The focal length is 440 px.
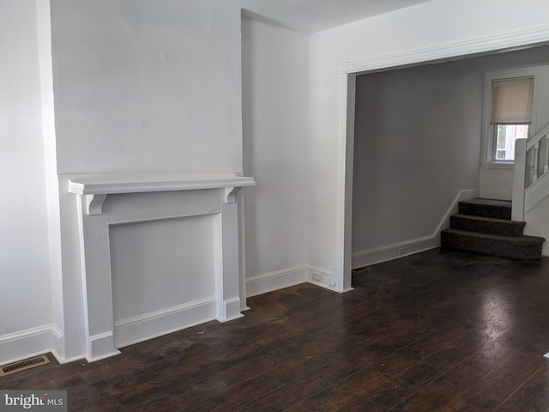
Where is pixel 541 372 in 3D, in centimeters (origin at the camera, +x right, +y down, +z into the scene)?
(168, 104, 276)

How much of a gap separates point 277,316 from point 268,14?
8.24ft

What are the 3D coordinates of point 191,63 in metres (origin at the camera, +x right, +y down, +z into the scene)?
(-0.62, -1.07, 3.29)

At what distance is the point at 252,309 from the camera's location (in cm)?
379

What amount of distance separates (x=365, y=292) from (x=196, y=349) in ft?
6.16

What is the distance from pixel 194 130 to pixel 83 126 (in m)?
0.82

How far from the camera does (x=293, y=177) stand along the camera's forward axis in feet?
14.2

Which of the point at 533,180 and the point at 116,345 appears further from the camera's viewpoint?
the point at 533,180

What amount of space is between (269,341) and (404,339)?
0.99m

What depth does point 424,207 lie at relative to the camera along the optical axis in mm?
5945

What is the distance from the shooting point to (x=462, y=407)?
237cm

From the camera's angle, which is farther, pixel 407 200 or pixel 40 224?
pixel 407 200

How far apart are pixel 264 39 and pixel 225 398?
297cm

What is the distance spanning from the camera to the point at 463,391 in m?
2.52

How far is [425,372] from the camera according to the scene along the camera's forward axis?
2.74 meters

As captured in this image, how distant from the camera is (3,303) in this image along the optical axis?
9.29 ft

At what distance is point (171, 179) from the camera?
9.74 ft

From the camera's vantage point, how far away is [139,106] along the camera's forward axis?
3.06 meters

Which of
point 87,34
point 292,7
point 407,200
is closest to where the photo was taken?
point 87,34

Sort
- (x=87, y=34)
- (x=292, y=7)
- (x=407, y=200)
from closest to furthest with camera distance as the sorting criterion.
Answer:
1. (x=87, y=34)
2. (x=292, y=7)
3. (x=407, y=200)

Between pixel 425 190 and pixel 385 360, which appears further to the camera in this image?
pixel 425 190

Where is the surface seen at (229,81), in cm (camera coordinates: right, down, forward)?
(-36, -100, 351)

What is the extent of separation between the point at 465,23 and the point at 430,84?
8.86 ft
